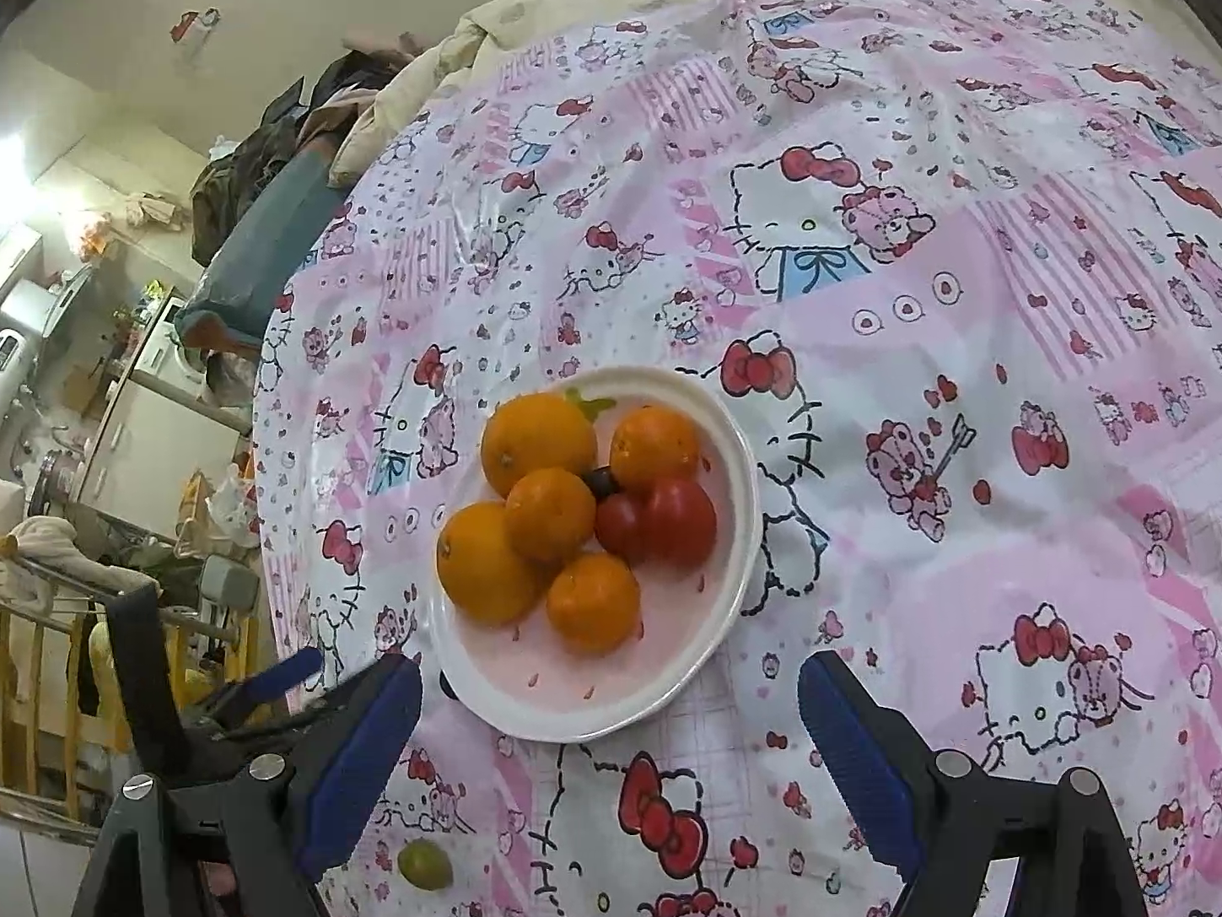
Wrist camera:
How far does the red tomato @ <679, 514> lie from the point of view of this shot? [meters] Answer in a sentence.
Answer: The depth of the red tomato @ <679, 514> is 0.222 metres.
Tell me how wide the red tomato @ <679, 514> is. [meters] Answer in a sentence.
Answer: For the red tomato @ <679, 514>, the width is 0.031 metres.
